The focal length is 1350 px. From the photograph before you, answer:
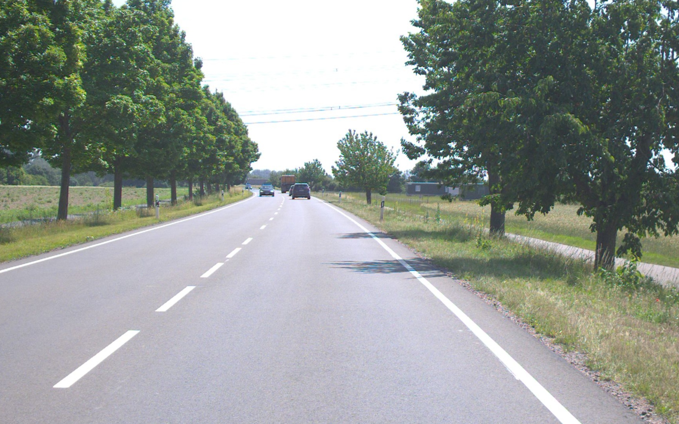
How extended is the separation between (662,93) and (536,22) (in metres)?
2.84

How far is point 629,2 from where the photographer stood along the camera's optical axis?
84.5ft

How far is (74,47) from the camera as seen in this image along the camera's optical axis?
112ft

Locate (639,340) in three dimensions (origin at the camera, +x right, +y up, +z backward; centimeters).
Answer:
(305, -130, -1373)

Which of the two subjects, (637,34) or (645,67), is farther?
(645,67)

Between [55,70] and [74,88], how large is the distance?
1.61 meters

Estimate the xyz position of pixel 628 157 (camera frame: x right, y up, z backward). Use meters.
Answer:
(5.40, 1.00, -25.11)

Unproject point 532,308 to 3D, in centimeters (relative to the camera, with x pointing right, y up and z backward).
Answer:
(235, -117, -1642)

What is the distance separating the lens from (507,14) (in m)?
28.2

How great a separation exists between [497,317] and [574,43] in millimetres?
11169

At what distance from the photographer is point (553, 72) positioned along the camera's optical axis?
27.1 metres

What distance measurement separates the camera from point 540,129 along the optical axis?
24.5 metres

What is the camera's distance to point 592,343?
12823mm

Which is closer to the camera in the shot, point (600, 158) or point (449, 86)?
point (600, 158)

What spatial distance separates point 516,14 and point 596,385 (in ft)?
62.0

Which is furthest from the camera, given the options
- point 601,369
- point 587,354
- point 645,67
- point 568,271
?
point 645,67

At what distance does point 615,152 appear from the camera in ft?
78.6

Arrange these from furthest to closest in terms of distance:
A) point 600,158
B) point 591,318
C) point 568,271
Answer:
point 600,158 → point 568,271 → point 591,318

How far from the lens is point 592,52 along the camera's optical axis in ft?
83.1

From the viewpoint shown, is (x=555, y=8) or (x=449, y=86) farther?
(x=449, y=86)

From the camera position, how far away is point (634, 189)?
2622 cm

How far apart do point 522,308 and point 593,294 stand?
342 centimetres

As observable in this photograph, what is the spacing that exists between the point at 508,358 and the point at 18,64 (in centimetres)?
2309
